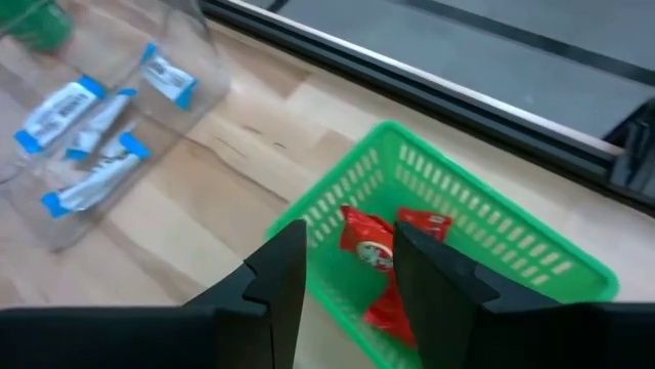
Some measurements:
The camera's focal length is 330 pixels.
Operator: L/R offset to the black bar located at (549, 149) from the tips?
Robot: Maybe 14.5 cm to the right.
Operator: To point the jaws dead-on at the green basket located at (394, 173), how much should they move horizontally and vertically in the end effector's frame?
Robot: The gripper should go 3.9 cm to the right and 2.4 cm down.
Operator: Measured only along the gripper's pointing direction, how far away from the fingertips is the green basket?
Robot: Close to 13.6 cm.
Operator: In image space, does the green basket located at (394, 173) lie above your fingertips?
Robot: Yes.
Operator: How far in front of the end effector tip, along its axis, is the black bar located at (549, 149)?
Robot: Roughly 12.8 cm ahead of the tips.
